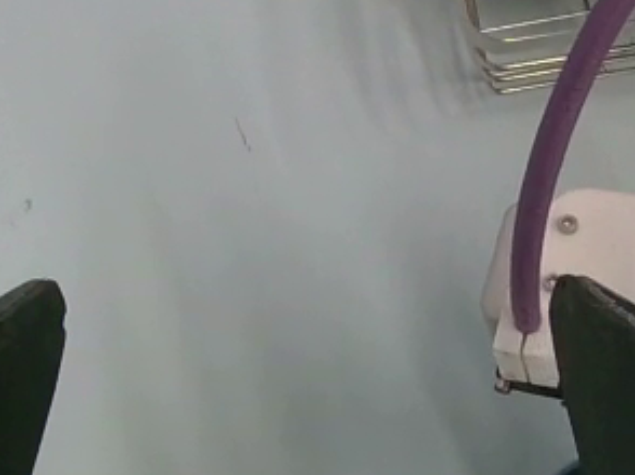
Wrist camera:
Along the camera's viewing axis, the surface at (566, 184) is 0.47 m out.
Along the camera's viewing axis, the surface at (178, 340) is 0.48 m out.
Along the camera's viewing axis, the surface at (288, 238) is 0.48 m out.
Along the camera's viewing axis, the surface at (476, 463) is 0.44 m out.
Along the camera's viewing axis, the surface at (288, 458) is 0.45 m out.
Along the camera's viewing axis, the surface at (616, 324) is 0.12 m out.
